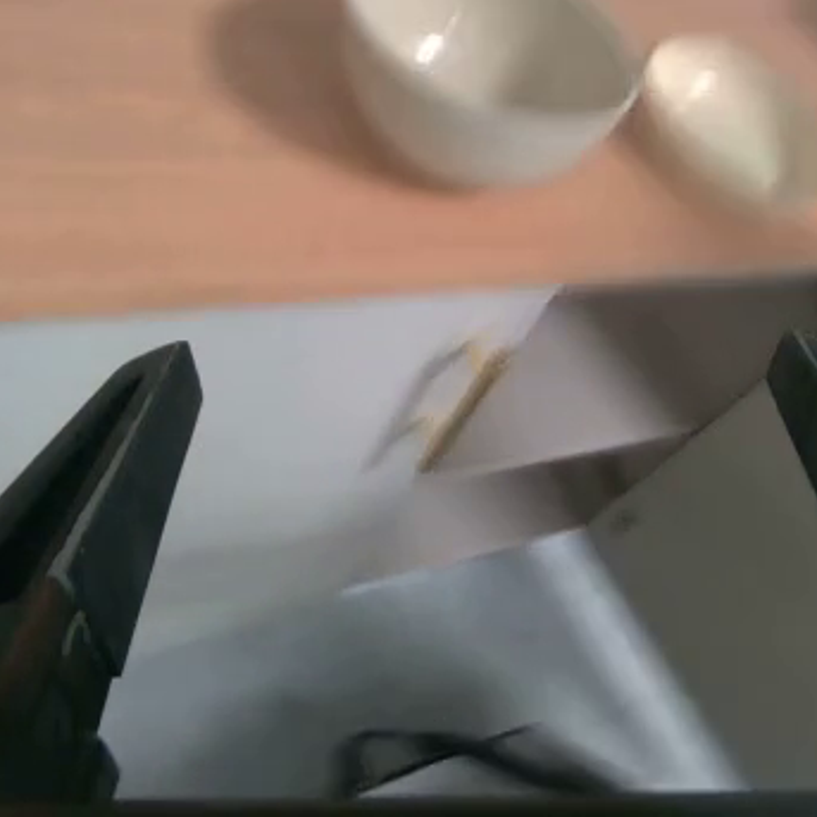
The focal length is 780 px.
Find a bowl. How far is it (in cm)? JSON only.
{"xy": [494, 70], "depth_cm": 41.5}
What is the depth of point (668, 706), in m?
1.133
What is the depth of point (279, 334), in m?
0.396
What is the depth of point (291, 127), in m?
0.353
